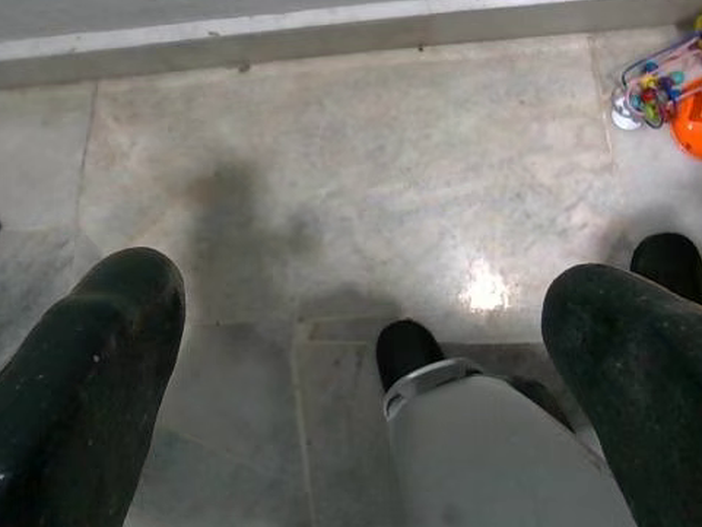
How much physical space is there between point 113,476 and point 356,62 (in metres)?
0.630

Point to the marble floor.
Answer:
(291, 177)

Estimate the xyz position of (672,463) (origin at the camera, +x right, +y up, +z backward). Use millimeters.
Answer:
(39, -24, -74)

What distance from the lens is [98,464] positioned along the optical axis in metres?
0.068

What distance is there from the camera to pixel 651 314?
0.079 metres

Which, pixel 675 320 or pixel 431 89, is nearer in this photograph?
pixel 675 320

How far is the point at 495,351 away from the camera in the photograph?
64.2 centimetres

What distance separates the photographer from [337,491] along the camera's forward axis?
65.2cm

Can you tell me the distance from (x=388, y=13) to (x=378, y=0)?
2.0 centimetres

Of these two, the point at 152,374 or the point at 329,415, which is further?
the point at 329,415

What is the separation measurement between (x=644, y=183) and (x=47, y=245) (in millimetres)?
670

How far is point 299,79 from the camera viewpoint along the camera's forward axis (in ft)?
2.152

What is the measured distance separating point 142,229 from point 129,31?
0.218m

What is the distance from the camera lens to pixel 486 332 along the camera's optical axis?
644 millimetres

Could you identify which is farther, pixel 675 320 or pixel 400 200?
pixel 400 200

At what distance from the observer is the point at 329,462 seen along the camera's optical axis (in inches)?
25.73

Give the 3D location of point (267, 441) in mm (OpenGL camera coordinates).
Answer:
(-91, -196, -659)

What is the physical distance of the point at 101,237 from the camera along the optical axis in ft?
2.219
